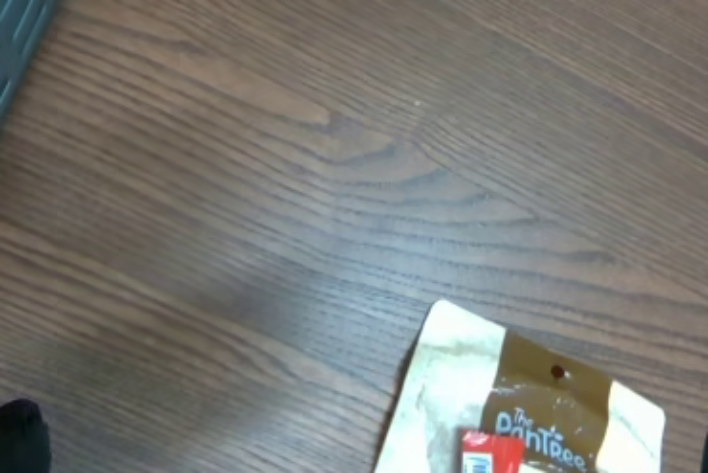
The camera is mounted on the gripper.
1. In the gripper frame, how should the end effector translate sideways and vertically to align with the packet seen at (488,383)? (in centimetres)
6.4 centimetres right, 14.9 centimetres down
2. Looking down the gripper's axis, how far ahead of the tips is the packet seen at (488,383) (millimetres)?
182 millimetres
